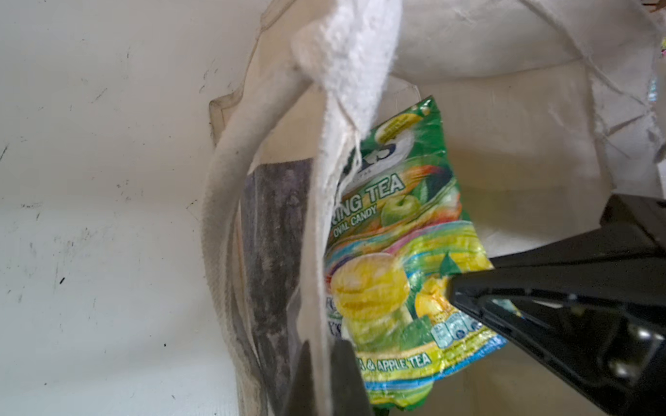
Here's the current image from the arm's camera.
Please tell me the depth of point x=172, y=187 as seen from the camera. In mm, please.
about 299 mm
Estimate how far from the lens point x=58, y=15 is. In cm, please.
about 28.5 cm
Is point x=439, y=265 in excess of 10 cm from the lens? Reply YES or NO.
YES
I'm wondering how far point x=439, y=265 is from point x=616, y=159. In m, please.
about 0.144 m
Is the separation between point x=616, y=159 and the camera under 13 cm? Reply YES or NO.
NO
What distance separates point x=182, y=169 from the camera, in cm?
about 30.6 cm
